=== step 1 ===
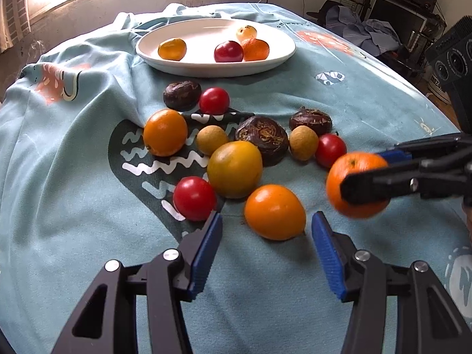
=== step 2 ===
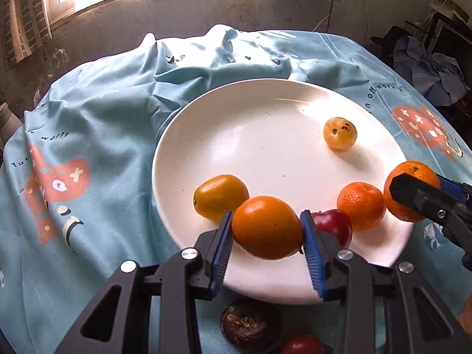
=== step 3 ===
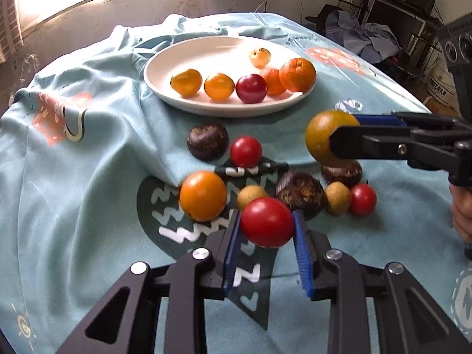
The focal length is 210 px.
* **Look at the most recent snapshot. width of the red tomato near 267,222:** 32mm
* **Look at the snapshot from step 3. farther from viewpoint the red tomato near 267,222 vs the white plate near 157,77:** The white plate
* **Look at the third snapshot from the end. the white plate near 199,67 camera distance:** 206mm
